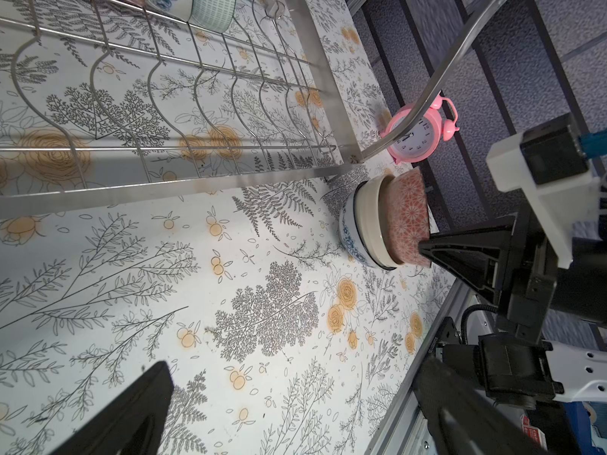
fingers to the blue-and-white bowl near (351, 240) how far 24.2 cm
Along the approach direction, how far must the gripper still advance to reach the pink patterned bowl near (407, 212)? 19.2 cm
Which direction and how far sideways to align the fingertips with the pink patterned bowl near (407, 212)? 12.4 cm to the right
